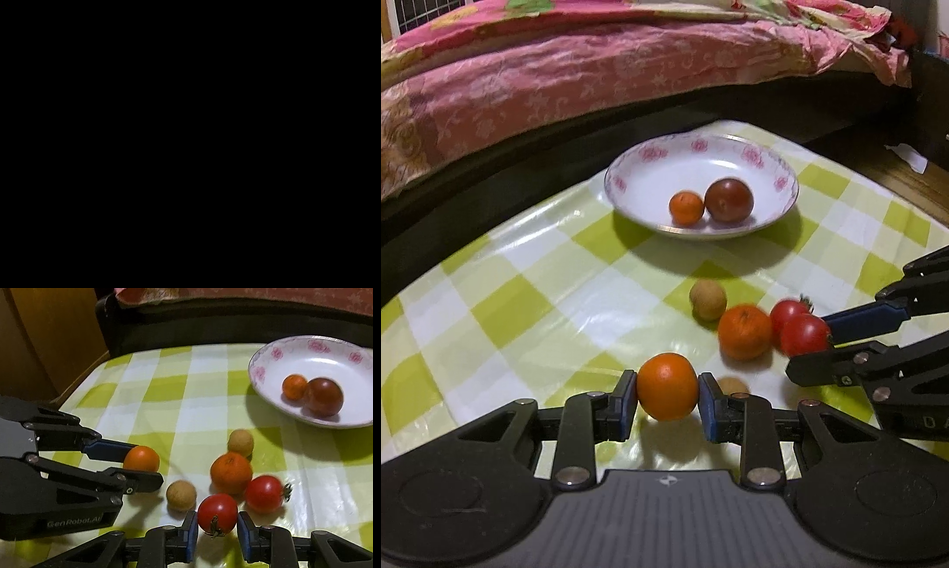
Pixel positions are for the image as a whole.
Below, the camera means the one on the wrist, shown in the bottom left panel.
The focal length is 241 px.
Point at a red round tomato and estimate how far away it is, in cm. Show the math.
Pixel: (218, 513)
Opposite edges: (217, 493), (217, 536)
Span in pixels = 536 - 493 = 43 px
Real span ≈ 2.6 cm
Distance from the camera = focal length * real span / span in pixels = 241 * 2.6 / 43 = 14.6 cm
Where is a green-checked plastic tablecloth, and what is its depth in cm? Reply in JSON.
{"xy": [166, 399], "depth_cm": 29.3}
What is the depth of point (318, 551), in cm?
7.6
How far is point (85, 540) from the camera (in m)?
0.183
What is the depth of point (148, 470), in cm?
18.4
